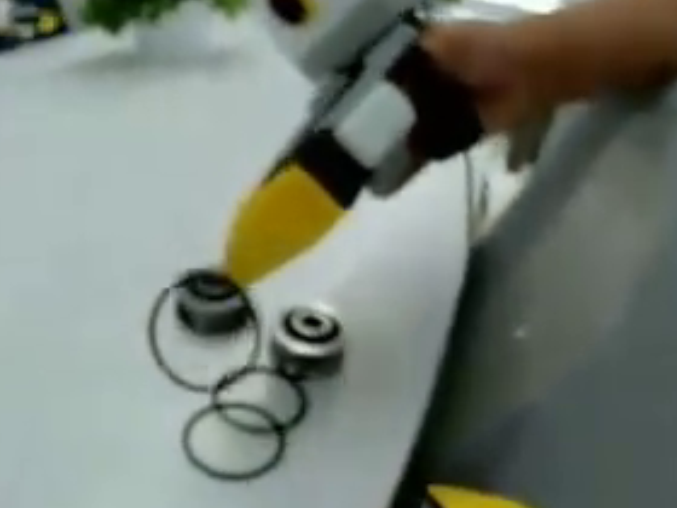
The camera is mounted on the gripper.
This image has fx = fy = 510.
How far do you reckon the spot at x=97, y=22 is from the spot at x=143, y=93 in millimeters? It comes to 263 mm.
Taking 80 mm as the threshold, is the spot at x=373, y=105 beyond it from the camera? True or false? true
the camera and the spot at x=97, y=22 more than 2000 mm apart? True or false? false
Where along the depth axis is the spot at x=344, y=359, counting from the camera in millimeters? Close to 272 mm.
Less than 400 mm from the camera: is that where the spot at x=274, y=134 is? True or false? false
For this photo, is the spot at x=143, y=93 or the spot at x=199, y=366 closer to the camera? That would be the spot at x=199, y=366.
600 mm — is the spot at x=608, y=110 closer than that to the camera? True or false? true
